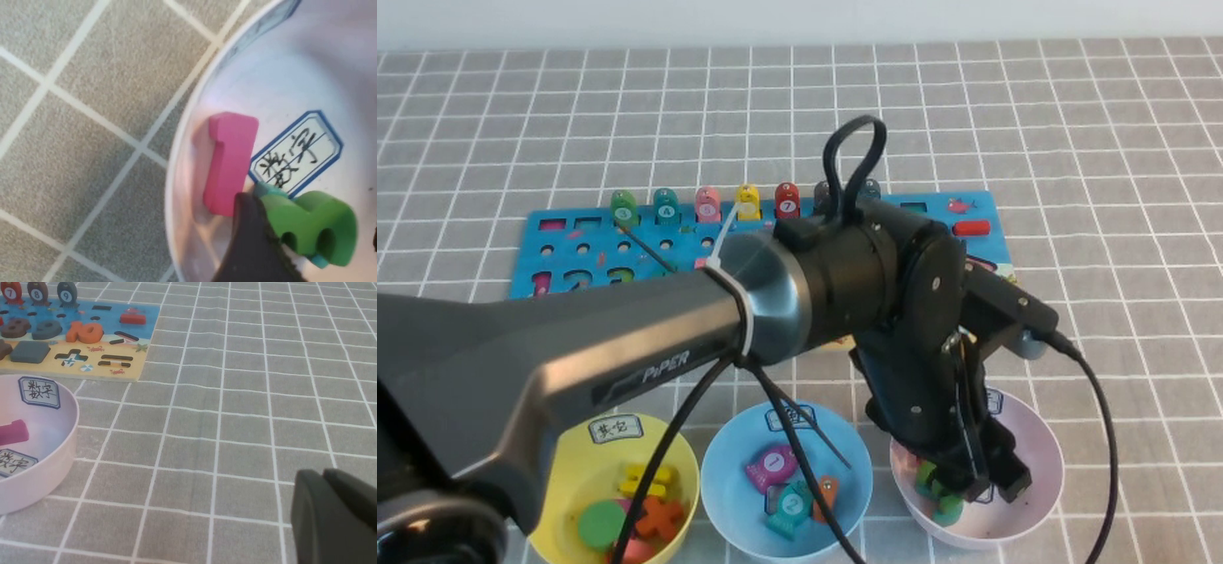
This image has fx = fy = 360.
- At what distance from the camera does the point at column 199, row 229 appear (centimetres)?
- Approximately 13.3 cm.
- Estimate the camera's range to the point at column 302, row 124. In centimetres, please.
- It's roughly 14.6 cm from the lens.
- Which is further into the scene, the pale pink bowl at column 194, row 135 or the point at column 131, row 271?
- The point at column 131, row 271 lies farther out.
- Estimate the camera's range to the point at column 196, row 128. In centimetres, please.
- 13.3 cm.
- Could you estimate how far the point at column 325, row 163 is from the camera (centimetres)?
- I'd estimate 15.1 cm.
